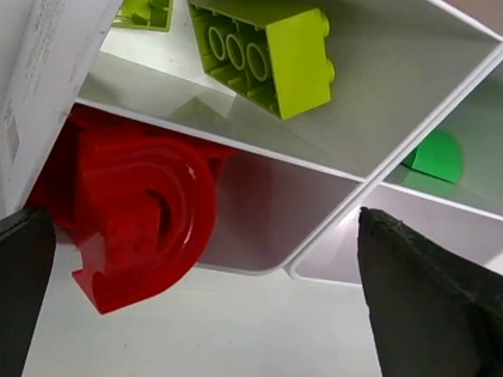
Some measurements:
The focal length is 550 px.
How far would my fingertips travel in a straight line to get to the small green lego located at (259, 41)?
A. 3 centimetres
B. 6 centimetres
C. 13 centimetres
=> B
